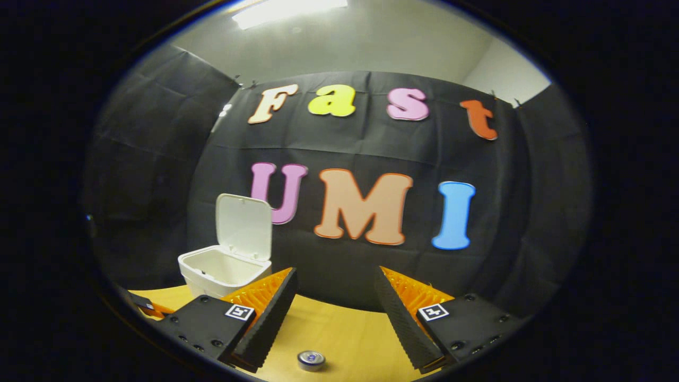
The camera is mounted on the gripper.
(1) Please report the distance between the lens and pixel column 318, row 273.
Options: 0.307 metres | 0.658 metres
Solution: 0.658 metres
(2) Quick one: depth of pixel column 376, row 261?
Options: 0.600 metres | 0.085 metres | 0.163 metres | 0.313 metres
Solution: 0.600 metres
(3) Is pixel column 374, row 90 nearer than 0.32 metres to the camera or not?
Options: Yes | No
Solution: No
